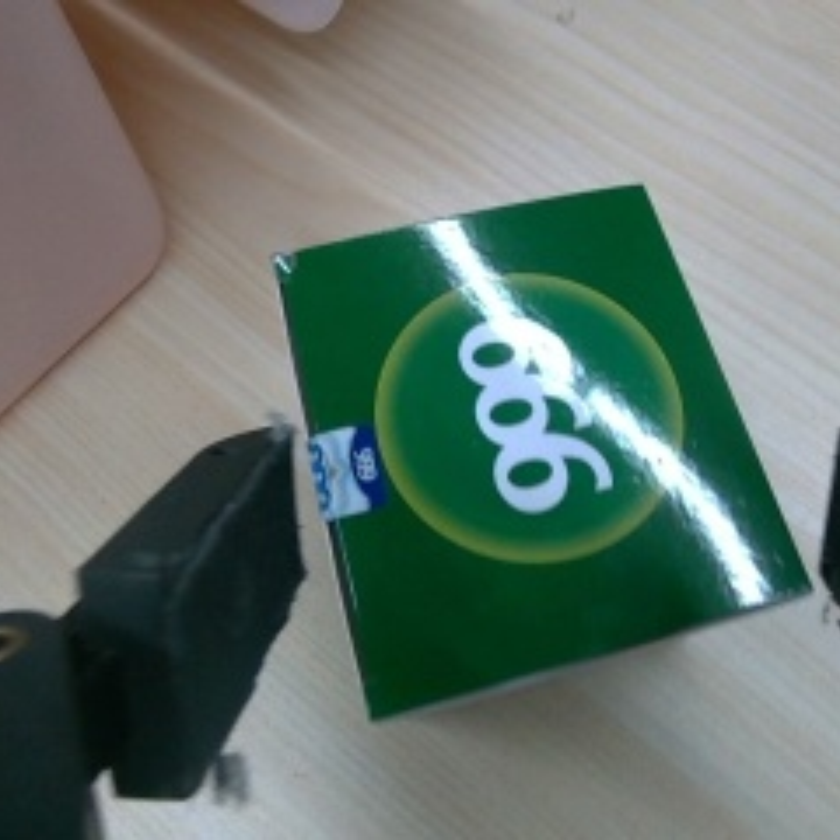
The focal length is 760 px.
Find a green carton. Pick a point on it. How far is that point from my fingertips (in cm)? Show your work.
Where the fingertips would meet: at (551, 478), depth ~ 11.2 cm
Green carton: at (558, 530), depth ~ 12.7 cm
Ahead = object depth - fingertip depth = 12.7 - 11.2 = 1.5 cm
Right of the fingertips ~ 0.2 cm
Down from the fingertips ~ 1.0 cm
Distance = sqrt(ahead**2 + right**2 + down**2) = sqrt(1.5**2 + 0.2**2 + 1.0**2) = 1.8 cm
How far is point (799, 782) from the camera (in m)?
0.19
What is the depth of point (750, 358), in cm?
22.8
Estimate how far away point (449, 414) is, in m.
0.13
